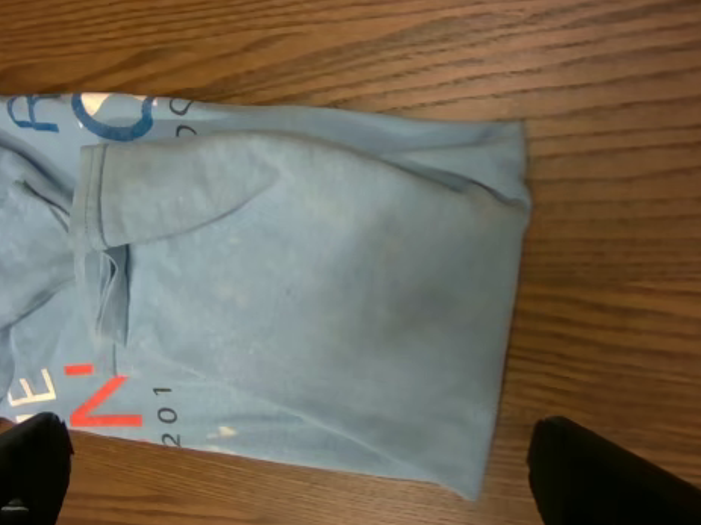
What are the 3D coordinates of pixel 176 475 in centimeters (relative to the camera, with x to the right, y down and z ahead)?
(-11.6, 14.2, 31.5)

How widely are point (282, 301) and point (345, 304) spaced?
3.5 centimetres

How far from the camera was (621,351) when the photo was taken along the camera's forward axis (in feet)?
0.79

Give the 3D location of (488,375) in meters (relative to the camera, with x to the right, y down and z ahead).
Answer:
(0.068, 0.057, 0.254)

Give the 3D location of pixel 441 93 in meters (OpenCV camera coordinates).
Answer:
(0.042, -0.079, 0.234)

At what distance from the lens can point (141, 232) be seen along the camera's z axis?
25.1 centimetres

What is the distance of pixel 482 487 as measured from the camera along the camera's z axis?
0.27 meters

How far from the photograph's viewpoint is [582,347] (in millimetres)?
243

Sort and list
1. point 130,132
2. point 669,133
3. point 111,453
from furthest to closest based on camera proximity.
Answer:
point 111,453 → point 130,132 → point 669,133

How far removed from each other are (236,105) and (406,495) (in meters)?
0.23

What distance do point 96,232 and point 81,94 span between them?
0.287 ft

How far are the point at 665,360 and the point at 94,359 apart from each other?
1.046ft

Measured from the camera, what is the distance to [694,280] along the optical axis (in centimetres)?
22.7

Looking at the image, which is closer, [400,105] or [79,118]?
[400,105]

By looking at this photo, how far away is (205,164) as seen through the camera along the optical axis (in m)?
0.24

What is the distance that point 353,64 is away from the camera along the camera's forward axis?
240 mm

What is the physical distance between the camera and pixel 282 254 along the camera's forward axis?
262 mm

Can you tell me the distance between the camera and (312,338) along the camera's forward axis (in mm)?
270

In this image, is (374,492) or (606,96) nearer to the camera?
(606,96)

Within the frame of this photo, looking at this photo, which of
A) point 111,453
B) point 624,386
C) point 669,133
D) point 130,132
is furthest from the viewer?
point 111,453

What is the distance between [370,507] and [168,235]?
0.635 feet

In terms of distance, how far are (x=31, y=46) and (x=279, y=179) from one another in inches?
7.23
